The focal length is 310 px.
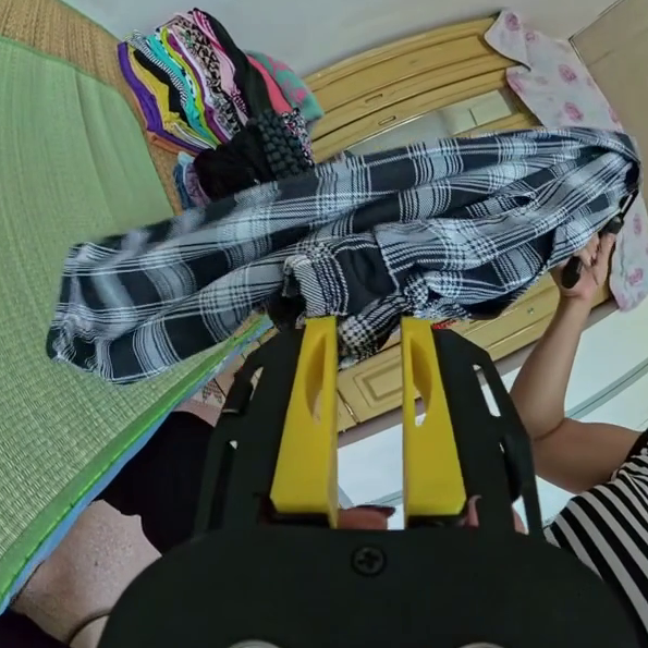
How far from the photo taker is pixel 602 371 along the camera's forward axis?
155.2 cm

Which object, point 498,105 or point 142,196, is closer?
point 142,196

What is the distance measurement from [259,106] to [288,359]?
0.979 meters

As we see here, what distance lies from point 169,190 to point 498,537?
795mm

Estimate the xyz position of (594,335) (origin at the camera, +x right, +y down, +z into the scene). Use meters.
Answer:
(1.748, 0.074, 1.501)

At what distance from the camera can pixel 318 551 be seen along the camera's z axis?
0.048 meters

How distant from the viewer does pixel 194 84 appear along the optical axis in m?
0.616

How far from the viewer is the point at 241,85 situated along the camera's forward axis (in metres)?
0.661

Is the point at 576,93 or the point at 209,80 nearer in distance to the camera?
the point at 209,80

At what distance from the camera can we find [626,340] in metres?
1.478

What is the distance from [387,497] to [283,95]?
2108mm

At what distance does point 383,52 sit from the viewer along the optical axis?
3.762 ft

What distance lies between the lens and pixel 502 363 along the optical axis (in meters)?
1.429

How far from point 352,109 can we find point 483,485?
158.5cm

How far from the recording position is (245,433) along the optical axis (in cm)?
7.9

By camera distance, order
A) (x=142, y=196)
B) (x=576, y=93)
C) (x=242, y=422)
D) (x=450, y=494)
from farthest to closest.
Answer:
(x=576, y=93) → (x=142, y=196) → (x=242, y=422) → (x=450, y=494)

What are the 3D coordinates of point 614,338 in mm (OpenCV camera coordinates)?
(1970, 91, 1486)

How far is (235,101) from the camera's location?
0.700 meters

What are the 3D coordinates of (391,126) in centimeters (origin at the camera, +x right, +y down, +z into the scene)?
(28.9, -93.3, 125.7)

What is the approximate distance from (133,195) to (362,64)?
1323 mm

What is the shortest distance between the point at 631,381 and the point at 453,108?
7.489ft

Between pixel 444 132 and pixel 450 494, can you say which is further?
pixel 444 132

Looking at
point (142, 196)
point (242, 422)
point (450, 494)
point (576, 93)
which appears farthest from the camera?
point (576, 93)
